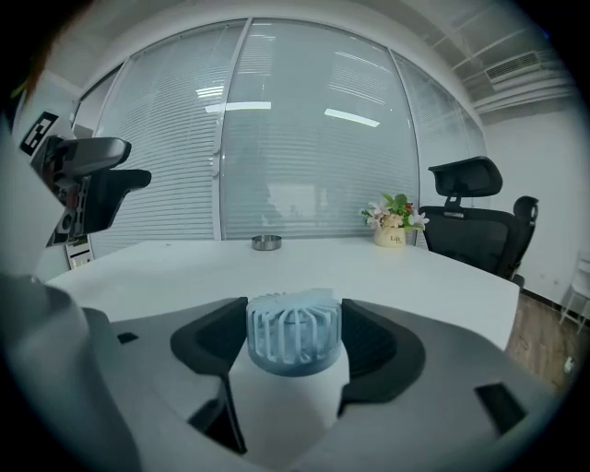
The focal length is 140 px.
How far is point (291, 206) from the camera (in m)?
0.574
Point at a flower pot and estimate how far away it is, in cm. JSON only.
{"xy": [394, 225], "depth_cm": 42.8}
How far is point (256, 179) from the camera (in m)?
0.533
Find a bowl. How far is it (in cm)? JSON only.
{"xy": [266, 242], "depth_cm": 41.2}
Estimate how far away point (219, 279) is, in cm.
23.8
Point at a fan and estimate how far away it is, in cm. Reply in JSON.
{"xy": [293, 333], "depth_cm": 6.6}
